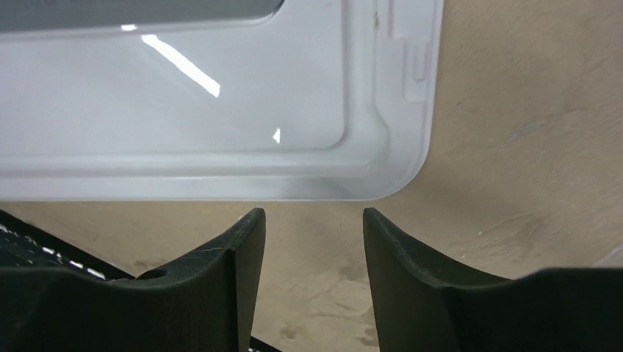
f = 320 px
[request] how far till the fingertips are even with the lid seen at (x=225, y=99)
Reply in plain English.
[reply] The approach depth from the fingertips to the lid seen at (x=225, y=99) is about 0.056 meters.
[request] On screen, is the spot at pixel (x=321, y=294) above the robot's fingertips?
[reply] Nope.
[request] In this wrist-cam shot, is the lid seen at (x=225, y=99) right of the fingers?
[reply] Nope
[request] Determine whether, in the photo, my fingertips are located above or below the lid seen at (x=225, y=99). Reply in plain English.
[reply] In the photo, the fingertips are below the lid seen at (x=225, y=99).
